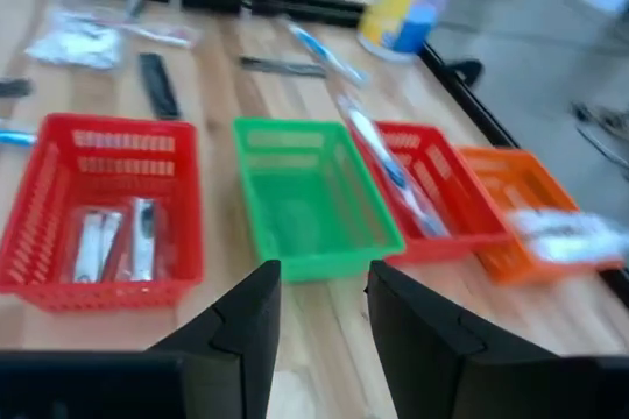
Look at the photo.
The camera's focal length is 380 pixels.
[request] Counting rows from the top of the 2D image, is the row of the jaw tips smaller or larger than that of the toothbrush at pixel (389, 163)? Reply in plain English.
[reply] The row number is larger for the jaw tips.
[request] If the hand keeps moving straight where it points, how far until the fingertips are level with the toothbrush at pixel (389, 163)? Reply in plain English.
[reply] 27 centimeters from the fingertips.
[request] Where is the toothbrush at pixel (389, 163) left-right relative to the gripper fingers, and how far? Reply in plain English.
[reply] Approximately 9 centimeters right.
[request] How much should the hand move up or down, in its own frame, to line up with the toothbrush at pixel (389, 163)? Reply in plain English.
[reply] Move the gripper 3 centimeters down.
